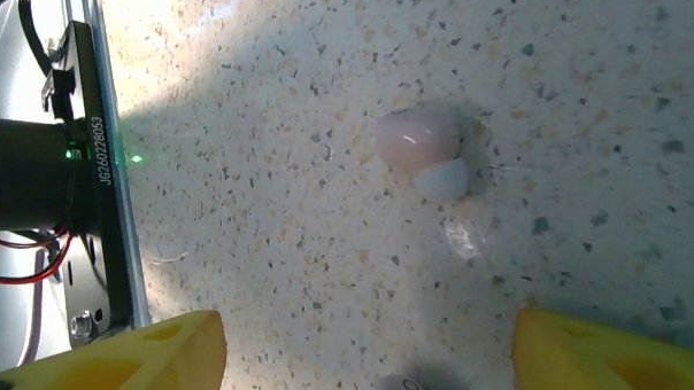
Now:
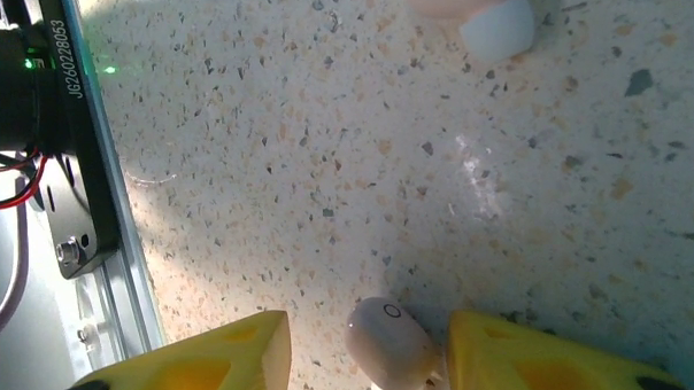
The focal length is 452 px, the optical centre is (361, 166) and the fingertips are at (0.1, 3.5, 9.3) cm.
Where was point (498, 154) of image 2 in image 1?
[445, 269]
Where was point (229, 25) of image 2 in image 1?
[244, 143]
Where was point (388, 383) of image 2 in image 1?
out of view
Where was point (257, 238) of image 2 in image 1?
[257, 323]
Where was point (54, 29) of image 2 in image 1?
[93, 124]
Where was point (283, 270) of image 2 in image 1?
[277, 353]
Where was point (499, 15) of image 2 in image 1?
[442, 171]
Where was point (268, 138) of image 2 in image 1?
[271, 238]
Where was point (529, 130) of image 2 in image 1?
[467, 253]
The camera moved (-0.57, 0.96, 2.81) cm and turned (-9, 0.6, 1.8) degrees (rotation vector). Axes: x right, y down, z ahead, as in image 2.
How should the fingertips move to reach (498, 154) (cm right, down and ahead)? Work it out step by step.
In image 1: (445, 269)
Lens distortion: small
With the camera's turn undone = (445, 269) rotated by (9, -0.6, -1.8) degrees = (440, 194)
Parallax in x = 440 − 498 = -58 px
Pixels from centre = 440 − 361 = 79 px
Depth = (focal length × move right − pixels from centre × move ahead) / parallax = (452 × (-0.57) − 79 × 2.81) / (-58) = (-257.64 − 221.99) / (-58) = -479.63 / (-58) = 8.3 cm
Right of the camera = (x − centre x) × depth / focal length = (498 − 361) × 8.3 / 452 = 2.5 cm
Down from the camera = (y − centre y) × depth / focal length = (154 − 166) × 8.3 / 452 = -0.2 cm
Offset = (right, down, depth) − fingertips = (2.5, -0.2, 8.3) − (0.1, 3.5, 9.3) = (2.4, -3.7, -1.0) cm
Would the fingertips close on that exact spot? no
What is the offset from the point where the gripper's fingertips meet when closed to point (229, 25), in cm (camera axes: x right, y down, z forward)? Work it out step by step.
In image 1: (244, 143)
Lens distortion: small
With the camera's turn undone = (244, 143) rotated by (9, -0.6, -1.8) degrees = (235, 74)
Parallax in y = 74 − 25 = 49 px
Pixels from centre = 74 − 166 = -92 px
Depth = (focal length × move down − pixels from centre × move ahead) / parallax = (452 × 0.96 − (-92) × 2.81) / 49 = (433.92 − (-258.52)) / 49 = 692.44 / 49 = 14.1 cm
Right of the camera = (x − centre x) × depth / focal length = (229 − 361) × 14.1 / 452 = -4.1 cm
Down from the camera = (y − centre y) × depth / focal length = (25 − 166) × 14.1 / 452 = -4.4 cm
Offset = (right, down, depth) − fingertips = (-4.1, -4.4, 14.1) − (0.1, 3.5, 9.3) = (-4.2, -7.9, 4.8) cm
Would the fingertips close on that exact spot? no
